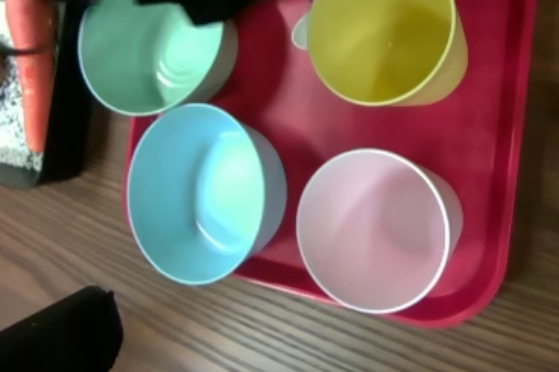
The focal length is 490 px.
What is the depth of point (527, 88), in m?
0.285
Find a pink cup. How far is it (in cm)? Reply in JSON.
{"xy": [374, 233], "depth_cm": 29.9}
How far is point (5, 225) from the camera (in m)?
0.488
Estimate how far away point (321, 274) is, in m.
0.241
